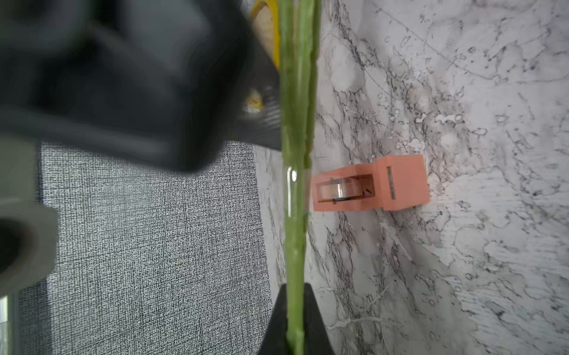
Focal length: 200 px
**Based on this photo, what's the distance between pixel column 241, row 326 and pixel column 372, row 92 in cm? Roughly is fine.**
Around 59 centimetres, point to point.

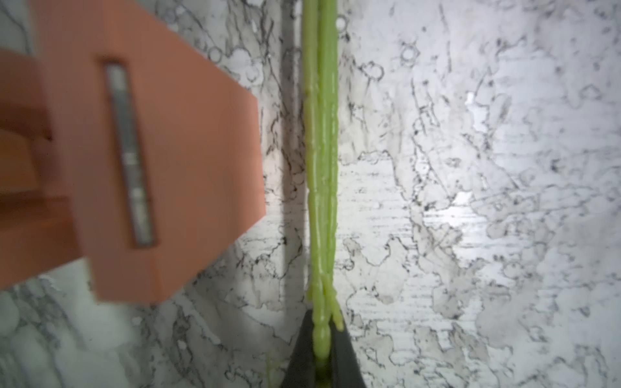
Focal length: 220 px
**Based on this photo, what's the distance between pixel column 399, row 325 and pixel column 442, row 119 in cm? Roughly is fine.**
Around 7 centimetres, point to point.

